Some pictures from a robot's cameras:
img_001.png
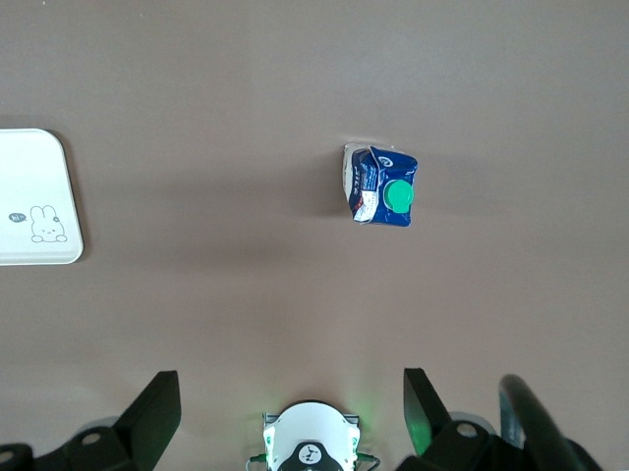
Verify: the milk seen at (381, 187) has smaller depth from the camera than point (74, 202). yes
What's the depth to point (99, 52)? 549 mm or so.
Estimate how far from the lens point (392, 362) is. Depth: 703 mm.
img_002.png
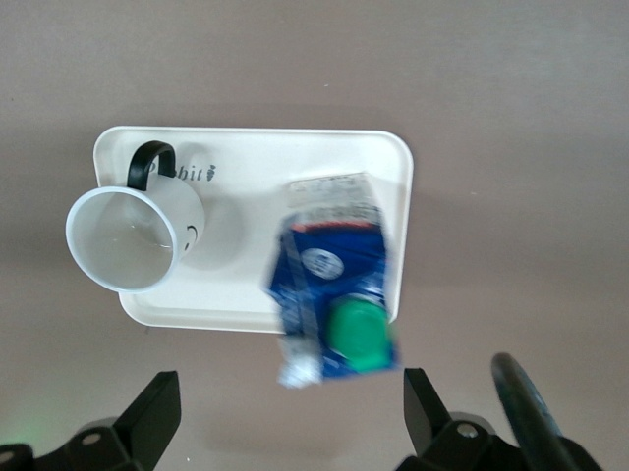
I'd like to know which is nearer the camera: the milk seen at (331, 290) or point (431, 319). Looks like the milk seen at (331, 290).
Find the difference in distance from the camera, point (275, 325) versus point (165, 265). Point (275, 325) is farther by 88 mm.
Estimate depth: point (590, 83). It's 332 mm away.
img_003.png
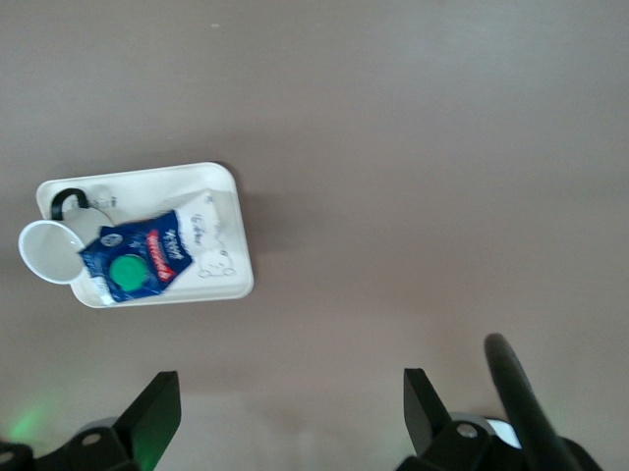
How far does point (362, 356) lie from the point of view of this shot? About 658 mm.
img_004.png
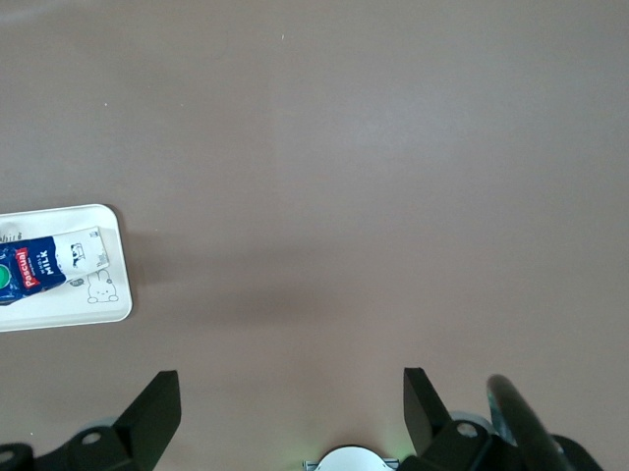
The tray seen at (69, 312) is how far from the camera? 711 mm.
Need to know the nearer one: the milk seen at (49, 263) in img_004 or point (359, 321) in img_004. The milk seen at (49, 263) in img_004 is nearer.
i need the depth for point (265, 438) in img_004 740 mm or so.
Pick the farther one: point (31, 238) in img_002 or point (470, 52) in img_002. Point (31, 238) in img_002, by depth.
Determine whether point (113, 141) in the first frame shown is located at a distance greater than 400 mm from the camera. yes
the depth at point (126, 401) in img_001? Depth: 734 mm.
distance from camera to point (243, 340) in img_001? 691 mm or so.
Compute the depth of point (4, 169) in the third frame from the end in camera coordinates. It's 386 mm away.
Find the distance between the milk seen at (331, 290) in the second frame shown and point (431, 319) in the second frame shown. About 235 mm, straight-line.
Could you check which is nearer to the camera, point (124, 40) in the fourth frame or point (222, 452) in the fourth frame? Point (124, 40) in the fourth frame, by the look of it.
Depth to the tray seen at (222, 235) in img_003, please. 583 mm, roughly.
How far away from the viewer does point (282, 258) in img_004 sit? It's about 682 mm away.
